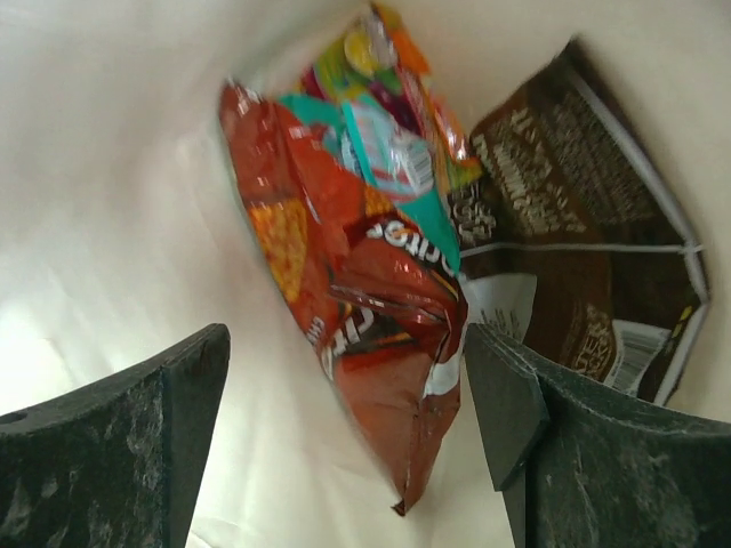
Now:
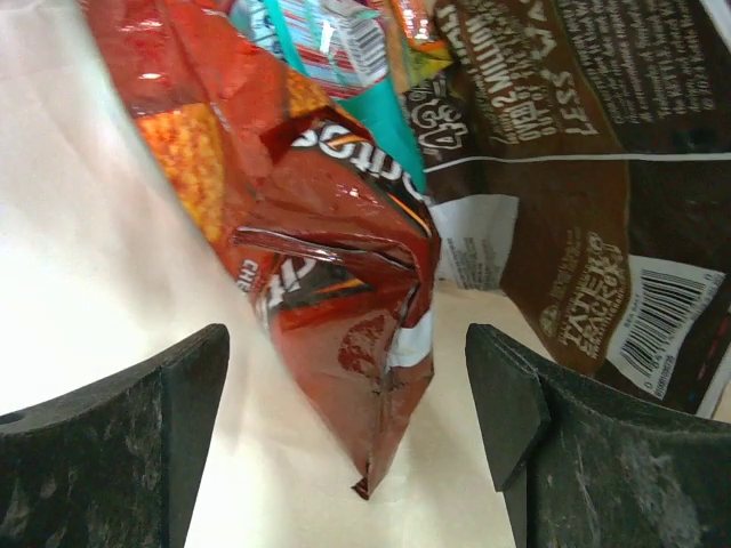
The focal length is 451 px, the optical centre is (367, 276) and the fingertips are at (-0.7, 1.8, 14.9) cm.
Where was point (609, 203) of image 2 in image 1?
[598, 281]
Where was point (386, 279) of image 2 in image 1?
[426, 332]
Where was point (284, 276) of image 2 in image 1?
[347, 331]
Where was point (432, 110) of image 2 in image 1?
[469, 206]
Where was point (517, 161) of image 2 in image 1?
[533, 248]
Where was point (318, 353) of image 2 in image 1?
[370, 388]
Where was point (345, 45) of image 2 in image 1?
[404, 166]
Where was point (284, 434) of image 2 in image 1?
[341, 460]
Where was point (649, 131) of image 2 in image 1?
[618, 230]
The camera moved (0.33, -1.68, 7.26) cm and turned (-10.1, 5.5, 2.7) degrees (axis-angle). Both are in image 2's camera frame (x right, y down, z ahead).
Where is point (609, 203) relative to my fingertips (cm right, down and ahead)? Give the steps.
Match in image 1: (598, 281)
Lens distortion: small
Corrected for the turn = (598, 281) rotated by (10.1, -5.5, -2.7) degrees = (547, 193)
Shift in x = 547 - 609 = -62 px
Pixels from centre = 547 - 367 = 180 px
Depth = (focal length × move right - pixels from centre × move ahead) / shift = (451 × 0.33 - 180 × 7.26) / (-62) = (148.83 - 1306.8) / (-62) = -1157.97 / (-62) = 18.7 cm
Right of the camera = (x - centre x) × depth / focal length = (609 - 367) × 18.7 / 451 = 10.0 cm
Down from the camera = (y - centre y) × depth / focal length = (203 - 276) × 18.7 / 451 = -3.0 cm
From the fingertips = (right, down, depth) - fingertips = (10.0, -3.0, 18.7) - (-0.7, 1.8, 14.9) = (10.7, -4.8, 3.8) cm
Between the fingers? no
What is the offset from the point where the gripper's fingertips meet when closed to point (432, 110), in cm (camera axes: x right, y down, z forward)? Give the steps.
Match in image 1: (469, 206)
Lens distortion: small, but the point shifts too little to triangulate reliably
Depth ≈ 27.7 cm
Right of the camera = (x - centre x) × depth / focal length = (432 - 367) × 27.7 / 451 = 4.0 cm
Down from the camera = (y - centre y) × depth / focal length = (110 - 276) × 27.7 / 451 = -10.2 cm
From the fingertips = (right, down, depth) - fingertips = (4.0, -10.2, 27.7) - (-0.7, 1.8, 14.9) = (4.7, -12.0, 12.8) cm
Between the fingers? no
